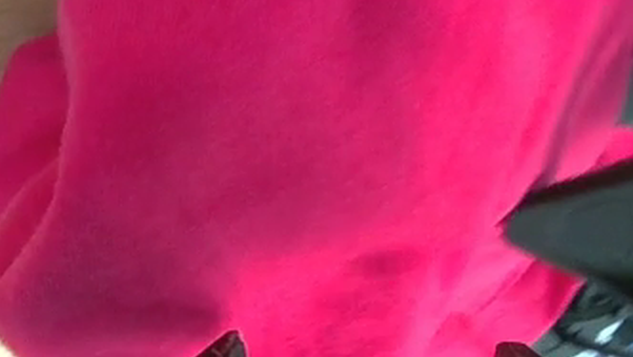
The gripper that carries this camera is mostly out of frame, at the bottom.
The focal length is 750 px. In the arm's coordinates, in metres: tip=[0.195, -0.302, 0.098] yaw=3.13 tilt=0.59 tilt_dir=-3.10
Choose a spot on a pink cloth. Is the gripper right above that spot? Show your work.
Pink cloth: at (332, 188)
Going straight down, the gripper lands at: (329, 289)
Gap right in the picture: about 0.003 m
Gap up in the picture: about 0.028 m
Picture right, in the arm's axes = (cos(yaw), sin(yaw)) = (cos(3.13), sin(3.13)) = (-1.000, 0.012)
Picture up, in the arm's axes = (-sin(yaw), cos(yaw)) = (-0.012, -1.000)
Move = gap right * picture right + gap up * picture up = 0.003 * (-1.000, 0.012) + 0.028 * (-0.012, -1.000) = (-0.003, -0.028) m
Goal = tip + move = (0.195, -0.302) + (-0.003, -0.028) = (0.192, -0.330) m
Length of the move = sqrt((-0.003)^2 + (-0.028)^2) = 0.028 m
Lined up (within 0.02 m)? 0.028 >= 0.02, so no
